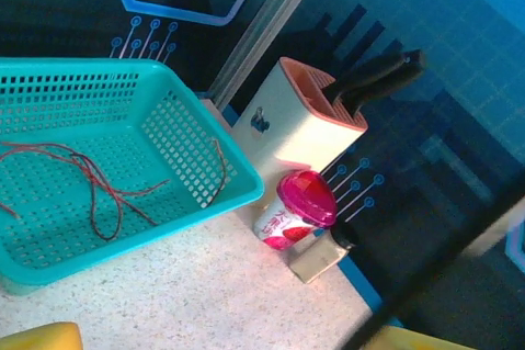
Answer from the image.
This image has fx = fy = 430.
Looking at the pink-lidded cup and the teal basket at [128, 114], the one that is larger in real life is the teal basket.
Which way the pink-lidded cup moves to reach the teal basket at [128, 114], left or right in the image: left.
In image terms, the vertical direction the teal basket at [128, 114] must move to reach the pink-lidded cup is down.
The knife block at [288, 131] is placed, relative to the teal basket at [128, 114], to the right in this shot.
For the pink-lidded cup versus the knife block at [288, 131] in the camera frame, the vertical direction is down.
